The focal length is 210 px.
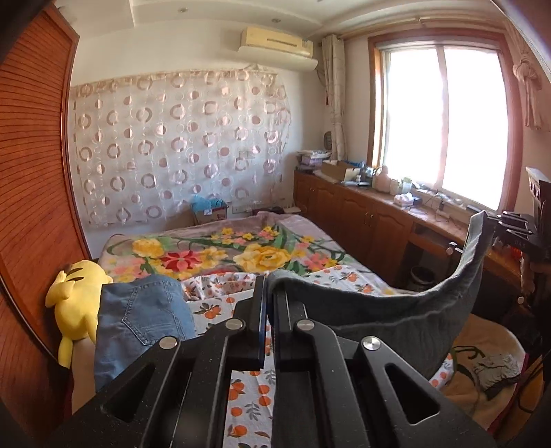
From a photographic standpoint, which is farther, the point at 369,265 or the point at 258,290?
the point at 369,265

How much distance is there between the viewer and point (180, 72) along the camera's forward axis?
4.770ft

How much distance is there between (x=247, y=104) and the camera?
188.8 centimetres

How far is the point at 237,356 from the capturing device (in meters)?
0.06

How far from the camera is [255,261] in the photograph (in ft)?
3.67

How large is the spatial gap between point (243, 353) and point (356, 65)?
2.70 m

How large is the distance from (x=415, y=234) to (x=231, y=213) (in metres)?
1.73

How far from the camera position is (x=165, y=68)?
1393mm

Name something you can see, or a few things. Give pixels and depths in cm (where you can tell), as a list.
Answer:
- grey-blue pants (396, 321)
- bed (220, 255): 115.0 cm
- yellow plush toy (76, 296)

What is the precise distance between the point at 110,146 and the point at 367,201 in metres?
2.33

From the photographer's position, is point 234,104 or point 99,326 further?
point 234,104

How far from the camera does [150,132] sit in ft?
5.16

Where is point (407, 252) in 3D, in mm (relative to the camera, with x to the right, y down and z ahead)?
(1047, 161, 1370)

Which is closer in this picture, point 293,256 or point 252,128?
point 293,256

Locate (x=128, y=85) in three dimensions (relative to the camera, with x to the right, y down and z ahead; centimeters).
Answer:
(-129.1, -133.3, 126.8)

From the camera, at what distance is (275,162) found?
227.7cm

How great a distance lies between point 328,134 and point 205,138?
1450 millimetres

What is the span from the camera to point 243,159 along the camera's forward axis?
211.0 cm
